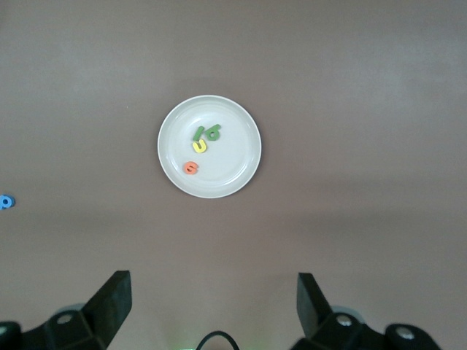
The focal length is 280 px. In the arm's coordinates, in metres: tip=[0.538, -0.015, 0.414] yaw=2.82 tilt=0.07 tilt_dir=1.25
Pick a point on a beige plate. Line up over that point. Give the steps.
Beige plate: pixel (233, 164)
Spot straight below the gripper: (227, 167)
Gap right in the image ≈ 0.012 m
Gap up in the image ≈ 0.006 m
Image right, in the arm's axes = (cos(yaw), sin(yaw)) = (cos(2.82), sin(2.82)) = (-0.949, 0.316)
Image up, in the arm's axes = (-sin(yaw), cos(yaw)) = (-0.316, -0.949)
Move = gap right × image right + gap up × image up = 0.012 × (-0.949, 0.316) + 0.006 × (-0.316, -0.949) = (-0.013, -0.002) m
New position = tip + move = (0.538, -0.015) + (-0.013, -0.002) = (0.525, -0.017) m
Distance to move = √((-0.013)² + (-0.002)²) = 0.013 m
Lined up already (within 0.02 m)? 0.013 < 0.02, so yes
